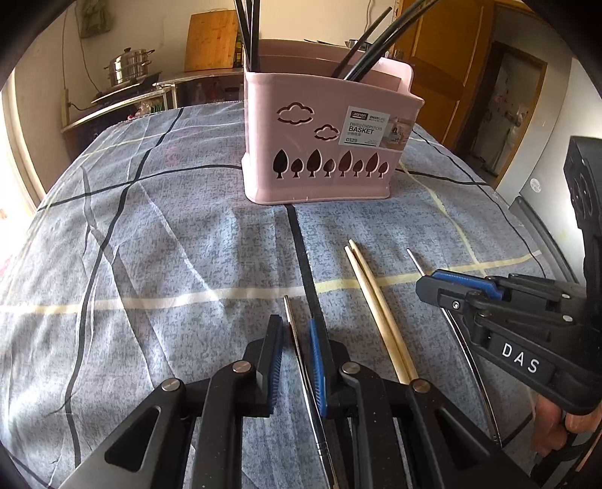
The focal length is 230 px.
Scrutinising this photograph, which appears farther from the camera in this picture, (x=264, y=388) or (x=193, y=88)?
(x=193, y=88)

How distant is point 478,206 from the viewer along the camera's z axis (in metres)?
0.244

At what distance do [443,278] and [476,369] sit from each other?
7.4 centimetres

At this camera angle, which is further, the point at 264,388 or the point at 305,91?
the point at 305,91

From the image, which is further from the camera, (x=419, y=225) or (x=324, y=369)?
(x=419, y=225)

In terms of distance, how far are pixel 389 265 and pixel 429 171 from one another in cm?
21.4

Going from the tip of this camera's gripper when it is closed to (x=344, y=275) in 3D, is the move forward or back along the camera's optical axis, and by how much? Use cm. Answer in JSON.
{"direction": "forward", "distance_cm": 2.1}

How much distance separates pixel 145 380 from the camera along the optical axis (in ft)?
0.308

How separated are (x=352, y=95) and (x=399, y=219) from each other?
11.8cm

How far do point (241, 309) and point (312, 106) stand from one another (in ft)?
0.466

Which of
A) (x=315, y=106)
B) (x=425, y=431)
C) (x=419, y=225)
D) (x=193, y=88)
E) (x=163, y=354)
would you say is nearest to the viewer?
(x=425, y=431)

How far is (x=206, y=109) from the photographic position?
354 mm

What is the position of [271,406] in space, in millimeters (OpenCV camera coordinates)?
(-9, 49, 68)

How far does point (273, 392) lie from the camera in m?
0.074

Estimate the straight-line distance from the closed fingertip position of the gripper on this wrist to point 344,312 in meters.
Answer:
0.029

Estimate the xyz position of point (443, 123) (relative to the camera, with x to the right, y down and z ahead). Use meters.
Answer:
(1.059, -1.017, 1.205)

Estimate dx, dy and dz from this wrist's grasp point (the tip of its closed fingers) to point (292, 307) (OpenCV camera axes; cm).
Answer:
(-0.3, -0.9, 0.4)

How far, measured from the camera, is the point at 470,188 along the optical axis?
275 mm

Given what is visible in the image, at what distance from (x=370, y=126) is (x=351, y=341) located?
0.522ft

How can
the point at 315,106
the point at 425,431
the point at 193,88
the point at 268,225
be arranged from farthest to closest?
the point at 193,88, the point at 268,225, the point at 315,106, the point at 425,431

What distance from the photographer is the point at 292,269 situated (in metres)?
0.151

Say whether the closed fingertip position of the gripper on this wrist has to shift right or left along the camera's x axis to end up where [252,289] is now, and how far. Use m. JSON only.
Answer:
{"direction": "left", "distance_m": 0.027}

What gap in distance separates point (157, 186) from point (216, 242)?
0.360ft

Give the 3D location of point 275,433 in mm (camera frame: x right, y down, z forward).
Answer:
(-11, 83, 90)

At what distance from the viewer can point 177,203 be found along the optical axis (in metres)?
0.179

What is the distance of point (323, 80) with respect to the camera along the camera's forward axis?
11.7 centimetres

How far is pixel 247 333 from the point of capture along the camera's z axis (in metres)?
0.121
